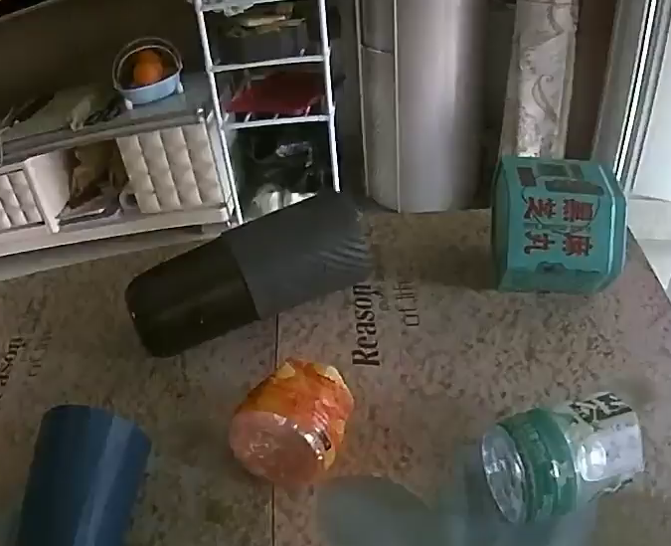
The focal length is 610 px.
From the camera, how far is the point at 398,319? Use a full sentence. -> Judging by eye, the point at 398,319 is 46.4 cm from the camera.
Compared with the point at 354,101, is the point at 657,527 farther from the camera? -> No.
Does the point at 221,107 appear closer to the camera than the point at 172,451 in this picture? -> No.
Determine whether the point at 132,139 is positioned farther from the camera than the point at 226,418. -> Yes.
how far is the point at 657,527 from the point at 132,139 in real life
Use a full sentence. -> The direct distance between the point at 132,139 and the point at 657,527 works out to 167.2 cm.
